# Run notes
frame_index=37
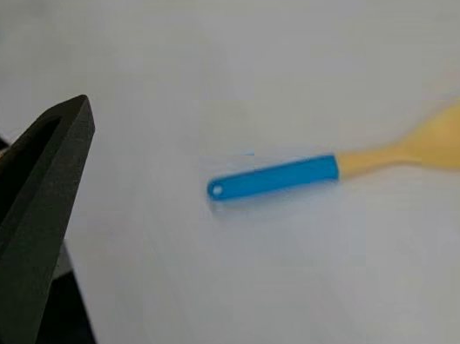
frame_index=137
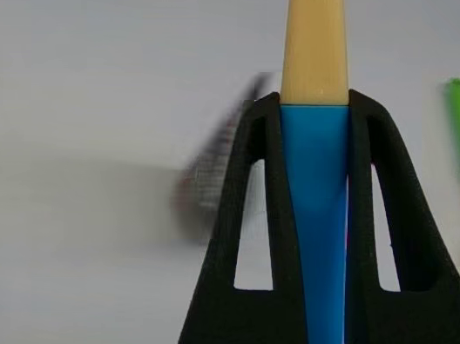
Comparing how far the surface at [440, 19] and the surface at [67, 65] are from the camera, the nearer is the surface at [67, 65].
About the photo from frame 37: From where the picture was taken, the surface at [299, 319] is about thirty-four centimetres away.
